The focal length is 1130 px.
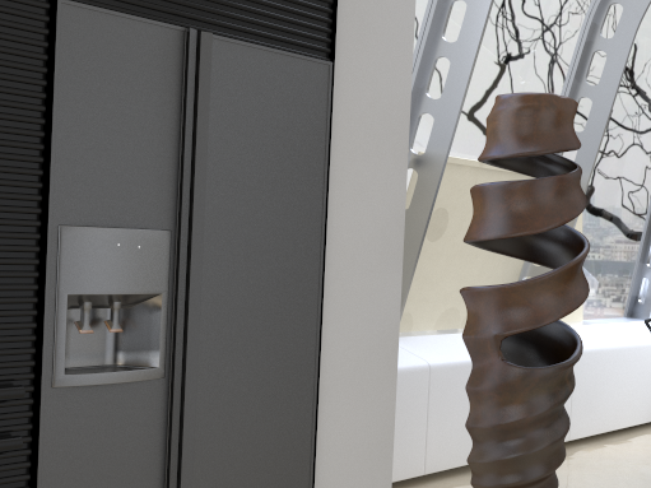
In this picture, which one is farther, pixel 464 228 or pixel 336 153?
pixel 464 228

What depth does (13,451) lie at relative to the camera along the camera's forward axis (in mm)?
2777

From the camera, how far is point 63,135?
9.33 feet

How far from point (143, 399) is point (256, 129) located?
847 mm

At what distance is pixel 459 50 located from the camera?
5682mm

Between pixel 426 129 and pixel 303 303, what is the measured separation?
272cm

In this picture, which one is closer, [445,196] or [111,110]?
[111,110]

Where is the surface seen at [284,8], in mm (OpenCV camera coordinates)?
(-119, -703, 3412)

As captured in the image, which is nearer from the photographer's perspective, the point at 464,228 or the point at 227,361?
the point at 227,361

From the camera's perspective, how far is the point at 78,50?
9.41 ft

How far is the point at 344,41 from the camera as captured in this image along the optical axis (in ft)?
11.9

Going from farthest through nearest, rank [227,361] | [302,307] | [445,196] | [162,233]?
[445,196] → [302,307] → [227,361] → [162,233]

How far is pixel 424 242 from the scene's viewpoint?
20.5 ft

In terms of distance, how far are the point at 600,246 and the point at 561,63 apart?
173 cm

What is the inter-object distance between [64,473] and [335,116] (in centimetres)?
141

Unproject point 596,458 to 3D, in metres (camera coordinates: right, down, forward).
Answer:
(1.63, 1.29, 6.67)

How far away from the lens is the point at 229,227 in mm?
3267

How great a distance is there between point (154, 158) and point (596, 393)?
4.82 meters

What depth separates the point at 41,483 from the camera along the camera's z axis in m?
2.83

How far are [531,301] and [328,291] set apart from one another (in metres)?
0.87

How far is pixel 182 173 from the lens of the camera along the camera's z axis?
3.13 meters

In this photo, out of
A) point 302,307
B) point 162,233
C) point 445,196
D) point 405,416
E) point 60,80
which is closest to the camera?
point 60,80

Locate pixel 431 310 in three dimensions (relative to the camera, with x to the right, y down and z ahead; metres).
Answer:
(0.61, 0.38, 6.53)
